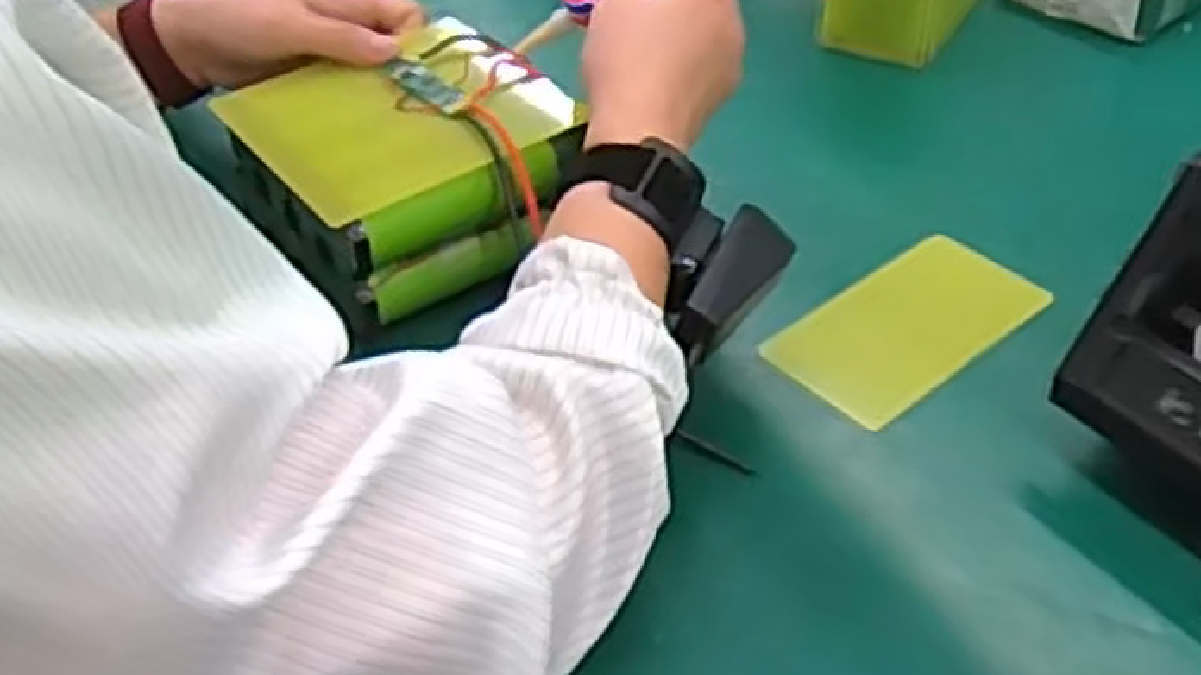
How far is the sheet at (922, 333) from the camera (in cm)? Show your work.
Edge pixels: (759, 349), (1051, 295)
Real size: about 14.0 cm
Size in the image = sqrt((1051 - 759)^2 + (349 - 295)^2) = 297 px
Focal length: about 1280 px
Depth = focal length * real size / size in the image = 1280 * 14.0 / 297 = 60.3 cm
